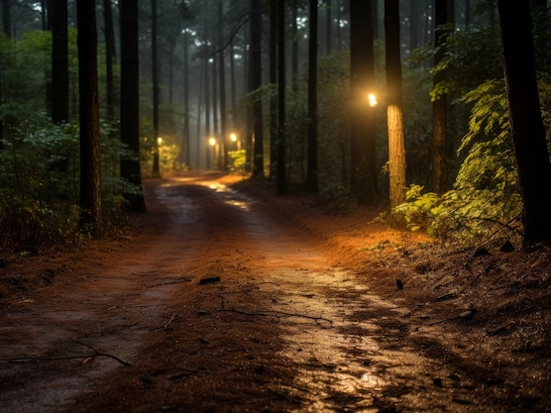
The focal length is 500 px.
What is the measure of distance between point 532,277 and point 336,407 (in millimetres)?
3508

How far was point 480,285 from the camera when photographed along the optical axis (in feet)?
21.1

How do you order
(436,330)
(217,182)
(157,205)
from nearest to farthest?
(436,330) < (157,205) < (217,182)

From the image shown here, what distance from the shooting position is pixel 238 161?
3663 centimetres

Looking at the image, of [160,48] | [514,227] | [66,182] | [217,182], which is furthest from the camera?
[160,48]

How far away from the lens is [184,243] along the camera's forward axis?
13227 mm

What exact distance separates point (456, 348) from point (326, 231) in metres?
8.73

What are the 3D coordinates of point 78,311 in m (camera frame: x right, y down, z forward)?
(-2.43, 1.30, 6.19)

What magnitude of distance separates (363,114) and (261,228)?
525cm

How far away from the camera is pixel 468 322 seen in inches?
219

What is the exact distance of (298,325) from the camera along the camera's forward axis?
5585mm

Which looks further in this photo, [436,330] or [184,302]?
[184,302]

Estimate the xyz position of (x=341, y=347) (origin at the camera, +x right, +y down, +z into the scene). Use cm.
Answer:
(64, 137, 489)

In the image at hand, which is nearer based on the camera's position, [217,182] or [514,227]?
[514,227]

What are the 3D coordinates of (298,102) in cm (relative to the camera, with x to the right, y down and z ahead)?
(145, -648, 3130)

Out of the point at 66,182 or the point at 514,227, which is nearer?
the point at 514,227

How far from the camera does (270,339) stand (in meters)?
4.97

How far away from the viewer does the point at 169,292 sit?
7.40 metres

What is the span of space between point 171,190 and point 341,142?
9.93 metres

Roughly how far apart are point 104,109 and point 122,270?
2523 centimetres

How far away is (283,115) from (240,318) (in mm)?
18552

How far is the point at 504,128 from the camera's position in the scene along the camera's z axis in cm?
911

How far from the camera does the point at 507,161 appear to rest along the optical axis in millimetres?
8720
